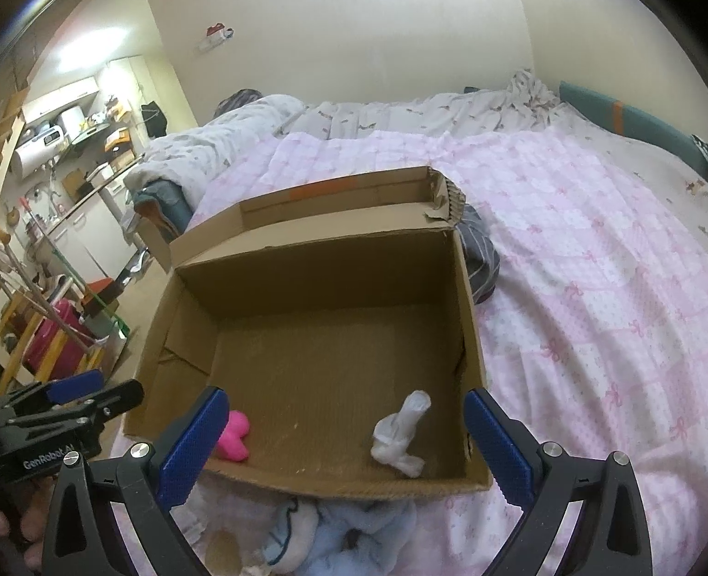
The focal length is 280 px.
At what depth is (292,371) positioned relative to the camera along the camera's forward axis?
27.2 cm

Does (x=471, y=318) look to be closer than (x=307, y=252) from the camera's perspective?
Yes

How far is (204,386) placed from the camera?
0.914ft

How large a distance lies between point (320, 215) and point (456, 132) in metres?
0.648

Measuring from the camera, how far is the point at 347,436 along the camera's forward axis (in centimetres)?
22.1

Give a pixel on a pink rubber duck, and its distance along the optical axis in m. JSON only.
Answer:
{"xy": [233, 435], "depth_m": 0.211}

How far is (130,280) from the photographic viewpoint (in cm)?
178.9

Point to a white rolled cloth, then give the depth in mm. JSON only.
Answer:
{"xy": [401, 433], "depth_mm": 185}

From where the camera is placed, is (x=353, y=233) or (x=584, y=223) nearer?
(x=353, y=233)

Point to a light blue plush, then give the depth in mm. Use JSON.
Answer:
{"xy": [341, 534], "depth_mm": 134}

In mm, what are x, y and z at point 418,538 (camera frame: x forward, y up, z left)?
(141, -179, -49)

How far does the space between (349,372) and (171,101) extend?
3799 mm

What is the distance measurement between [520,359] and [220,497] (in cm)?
31.9

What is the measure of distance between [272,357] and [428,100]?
4.201ft

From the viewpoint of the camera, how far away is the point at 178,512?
17.6 cm

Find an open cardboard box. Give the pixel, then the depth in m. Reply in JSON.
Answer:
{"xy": [314, 267], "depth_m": 0.249}

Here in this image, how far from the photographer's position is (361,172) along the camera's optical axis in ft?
1.982

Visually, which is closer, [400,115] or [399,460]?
[399,460]

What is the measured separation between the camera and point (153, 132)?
215.8cm

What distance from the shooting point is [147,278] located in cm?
170.1

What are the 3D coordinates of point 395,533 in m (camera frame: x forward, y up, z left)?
(0.130, -0.157, -0.028)
